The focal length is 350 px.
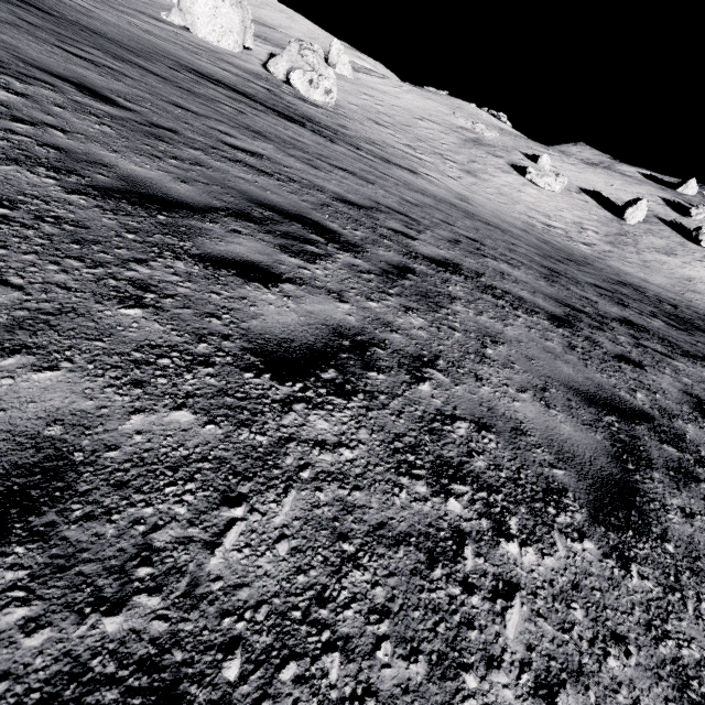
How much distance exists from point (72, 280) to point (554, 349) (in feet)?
15.3

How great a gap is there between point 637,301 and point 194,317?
1606cm

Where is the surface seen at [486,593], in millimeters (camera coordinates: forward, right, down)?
(1369, 520, 935)

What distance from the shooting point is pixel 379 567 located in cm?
127

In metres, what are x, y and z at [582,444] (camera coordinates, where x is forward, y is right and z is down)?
(2.66, 1.73, 0.69)

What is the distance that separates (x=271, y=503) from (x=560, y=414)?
2.58 meters

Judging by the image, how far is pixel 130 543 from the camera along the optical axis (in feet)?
3.37

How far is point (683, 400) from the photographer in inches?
192

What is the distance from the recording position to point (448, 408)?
2299 millimetres

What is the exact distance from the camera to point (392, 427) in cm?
191

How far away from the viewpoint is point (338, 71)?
35.7 meters

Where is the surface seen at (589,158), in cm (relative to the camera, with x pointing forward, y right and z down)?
(5925, 3990, -3268)

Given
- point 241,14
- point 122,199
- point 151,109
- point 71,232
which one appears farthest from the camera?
point 241,14

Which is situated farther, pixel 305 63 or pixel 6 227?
pixel 305 63

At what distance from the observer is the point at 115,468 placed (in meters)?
1.17

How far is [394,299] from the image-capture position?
3.46 m

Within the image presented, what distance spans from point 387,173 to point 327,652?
595 inches

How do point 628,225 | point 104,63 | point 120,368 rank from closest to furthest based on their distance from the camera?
point 120,368, point 104,63, point 628,225

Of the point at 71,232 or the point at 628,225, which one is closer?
the point at 71,232

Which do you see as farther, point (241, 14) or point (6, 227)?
point (241, 14)

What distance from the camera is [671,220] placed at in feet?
119

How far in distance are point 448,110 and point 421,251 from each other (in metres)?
45.8

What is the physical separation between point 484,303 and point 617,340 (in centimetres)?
337
